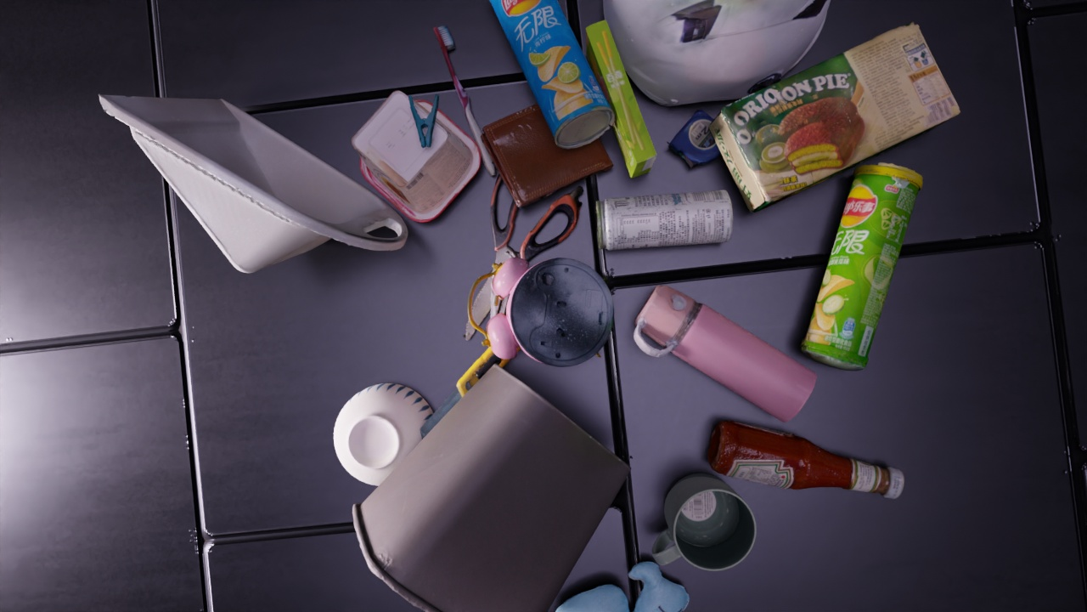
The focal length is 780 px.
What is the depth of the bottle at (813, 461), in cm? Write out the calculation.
Edges: (708, 443), (903, 487)
True span across the line of sight ≈ 21.9 cm
Span in pixels = √((903 − 708)² + (487 − 443)²) = 200 px
Distance = focal length × true span / span in pixels = 780 × 21.9 / 200 = 85.4 cm
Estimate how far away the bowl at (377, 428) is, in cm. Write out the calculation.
Edges: (413, 388), (342, 466)
True span across the line of sight ≈ 11.8 cm
Span in pixels = √((413 − 342)² + (466 − 388)²) = 105 px
Distance = focal length × true span / span in pixels = 780 × 11.8 / 105 = 87.7 cm
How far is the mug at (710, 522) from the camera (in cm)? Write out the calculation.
Edges: (657, 537), (755, 537)
True span across the line of sight ≈ 10.5 cm
Span in pixels = 755 − 657 = 98 px
Distance = focal length × true span / span in pixels = 780 × 10.5 / 98 = 83.6 cm
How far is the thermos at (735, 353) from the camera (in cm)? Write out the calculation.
Edges: (640, 311), (810, 394)
True span across the line of sight ≈ 20.7 cm
Span in pixels = √((810 − 640)² + (394 − 311)²) = 189 px
Distance = focal length × true span / span in pixels = 780 × 20.7 / 189 = 85.4 cm
